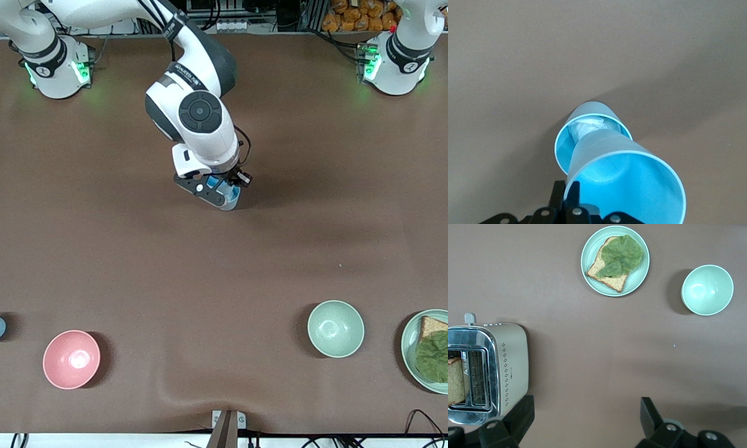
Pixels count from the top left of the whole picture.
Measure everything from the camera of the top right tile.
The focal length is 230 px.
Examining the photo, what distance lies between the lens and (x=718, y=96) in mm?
292

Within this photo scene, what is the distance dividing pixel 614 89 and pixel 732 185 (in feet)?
0.710

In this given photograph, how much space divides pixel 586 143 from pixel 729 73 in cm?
20.4

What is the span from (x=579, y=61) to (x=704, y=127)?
0.597 ft

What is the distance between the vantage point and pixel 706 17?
0.263m

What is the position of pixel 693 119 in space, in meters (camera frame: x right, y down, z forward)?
(0.122, 0.010, 0.301)

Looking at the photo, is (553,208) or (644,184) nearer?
(553,208)

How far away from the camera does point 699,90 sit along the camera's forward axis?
0.950 ft

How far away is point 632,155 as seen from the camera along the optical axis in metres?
0.226

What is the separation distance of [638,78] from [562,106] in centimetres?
10.0

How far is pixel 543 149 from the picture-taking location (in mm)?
308

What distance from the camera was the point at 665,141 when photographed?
31.0cm

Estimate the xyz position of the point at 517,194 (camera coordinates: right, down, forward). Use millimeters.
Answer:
(-117, 119, 329)

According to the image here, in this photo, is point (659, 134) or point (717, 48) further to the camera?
point (659, 134)

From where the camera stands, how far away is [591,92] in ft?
0.940

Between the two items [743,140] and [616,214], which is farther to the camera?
[743,140]

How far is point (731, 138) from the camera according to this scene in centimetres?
31.1
